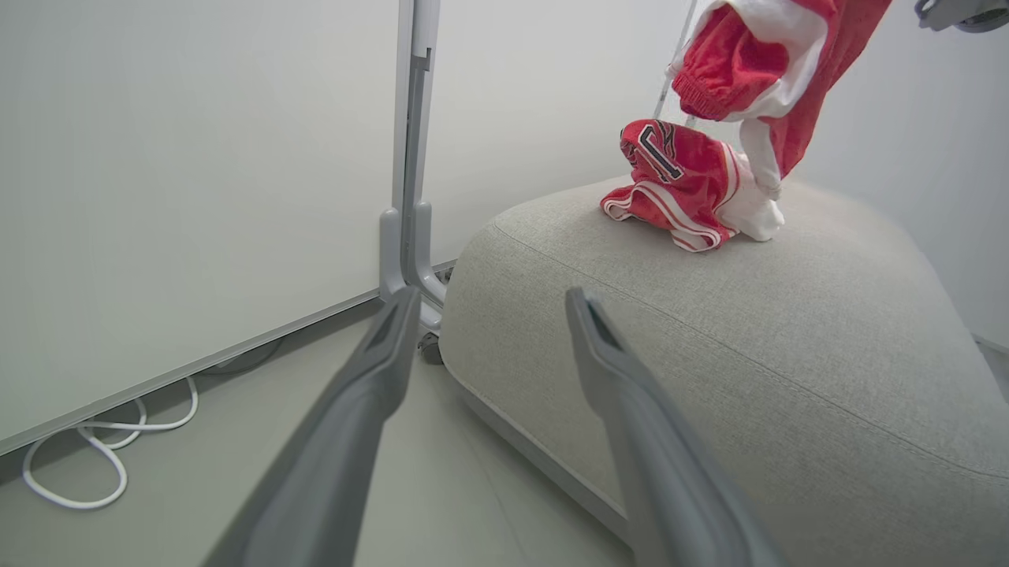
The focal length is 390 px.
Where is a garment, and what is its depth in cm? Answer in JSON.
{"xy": [695, 194], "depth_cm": 38.1}
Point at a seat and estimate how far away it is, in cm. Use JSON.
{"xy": [800, 339], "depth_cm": 31.2}
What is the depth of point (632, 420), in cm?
6.2
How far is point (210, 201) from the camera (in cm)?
45.9
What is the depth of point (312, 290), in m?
0.632
